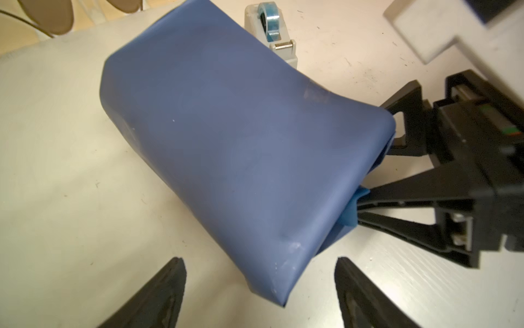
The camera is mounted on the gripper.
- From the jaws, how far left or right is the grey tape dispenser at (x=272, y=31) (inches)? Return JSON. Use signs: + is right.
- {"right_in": 0.6}
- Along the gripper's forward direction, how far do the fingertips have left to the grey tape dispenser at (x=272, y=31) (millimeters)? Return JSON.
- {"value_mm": 252}
